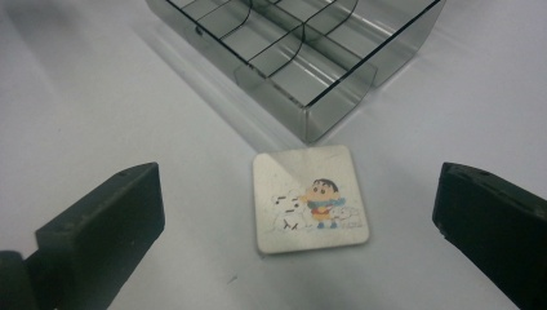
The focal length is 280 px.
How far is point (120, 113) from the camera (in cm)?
20.1
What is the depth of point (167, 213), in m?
0.16
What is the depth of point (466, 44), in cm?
20.0
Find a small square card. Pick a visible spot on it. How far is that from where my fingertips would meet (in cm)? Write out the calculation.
Where the fingertips would meet: pixel (295, 170), depth ≈ 11.2 cm
Small square card: pixel (308, 203), depth ≈ 15.6 cm
Forward = object depth - fingertip depth = 15.6 - 11.2 = 4.4 cm
Right of the fingertips ≈ 1.1 cm
Down from the fingertips ≈ 2.1 cm
Distance = √(forward² + right² + down²) = √(4.4² + 1.1² + 2.1²) = 5.0 cm
